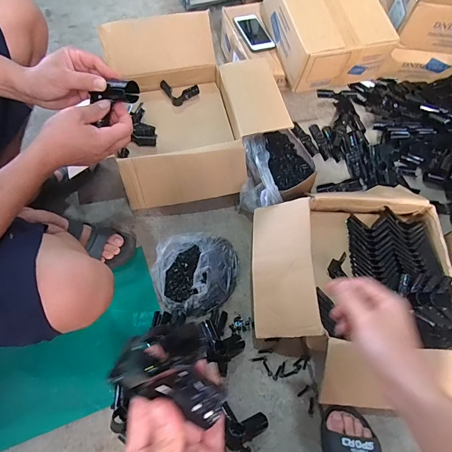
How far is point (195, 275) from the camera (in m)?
0.742
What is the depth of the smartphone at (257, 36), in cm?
103.3
